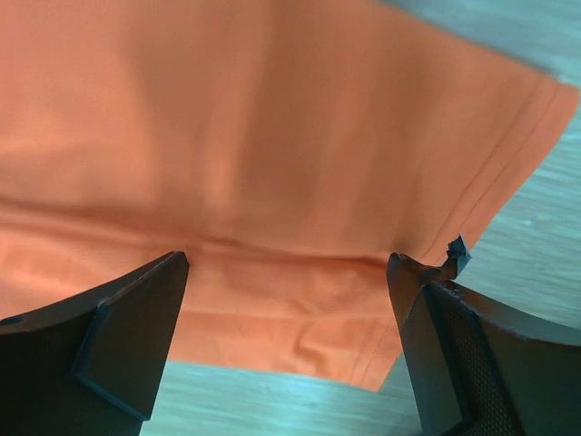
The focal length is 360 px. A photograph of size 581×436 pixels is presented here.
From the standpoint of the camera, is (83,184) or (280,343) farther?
(280,343)

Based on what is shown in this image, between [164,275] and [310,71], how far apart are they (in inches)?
3.60

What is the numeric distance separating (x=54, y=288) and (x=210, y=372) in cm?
10.8

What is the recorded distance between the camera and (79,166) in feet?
0.50

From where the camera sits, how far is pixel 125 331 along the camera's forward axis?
0.10 m

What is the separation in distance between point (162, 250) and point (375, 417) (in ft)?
0.65

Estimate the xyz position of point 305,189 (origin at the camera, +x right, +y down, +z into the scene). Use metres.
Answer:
(0.006, -0.012, 0.156)

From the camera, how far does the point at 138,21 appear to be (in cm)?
12.5

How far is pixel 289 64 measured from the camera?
0.429ft

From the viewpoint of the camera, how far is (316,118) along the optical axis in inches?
5.55

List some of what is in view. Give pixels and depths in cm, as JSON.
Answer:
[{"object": "shirt", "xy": [272, 136], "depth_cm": 14.5}]

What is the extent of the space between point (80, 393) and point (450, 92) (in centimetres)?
14.9

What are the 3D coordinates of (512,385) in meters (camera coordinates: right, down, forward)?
(0.042, 0.032, 0.067)

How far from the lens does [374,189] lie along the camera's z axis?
155mm

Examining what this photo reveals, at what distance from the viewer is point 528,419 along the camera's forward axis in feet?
0.22

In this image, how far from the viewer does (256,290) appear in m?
0.17

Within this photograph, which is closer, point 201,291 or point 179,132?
point 179,132
